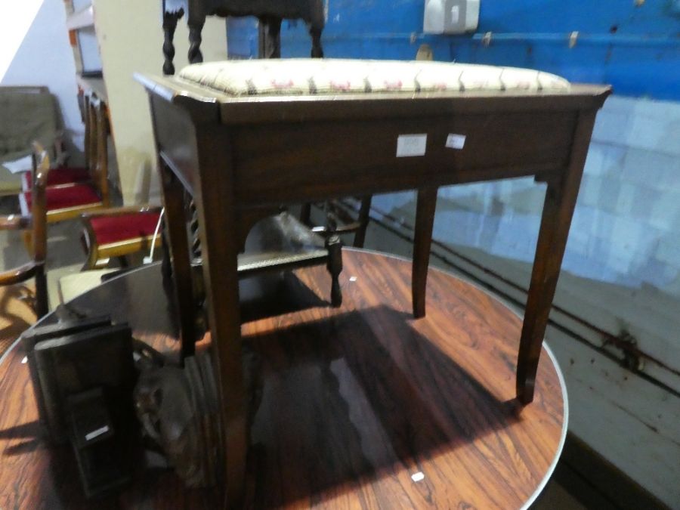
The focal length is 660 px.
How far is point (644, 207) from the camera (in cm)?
129.2
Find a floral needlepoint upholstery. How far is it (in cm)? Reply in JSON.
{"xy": [360, 76], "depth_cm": 83.4}
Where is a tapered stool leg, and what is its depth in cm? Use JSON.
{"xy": [421, 246], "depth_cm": 137.1}
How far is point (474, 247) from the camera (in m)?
1.77
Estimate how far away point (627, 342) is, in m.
1.37
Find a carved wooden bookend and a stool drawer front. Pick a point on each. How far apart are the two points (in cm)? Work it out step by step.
Carved wooden bookend: at (183, 418), depth ~ 90.7 cm
Stool drawer front: at (380, 160), depth ~ 83.8 cm
Difference in the image plane ~ 43.4 cm
Depth difference = 90.7 - 83.8 = 6.9 cm
Distance = sqrt(difference in the image plane**2 + depth difference**2) = sqrt(43.4**2 + 6.9**2) = 43.9 cm
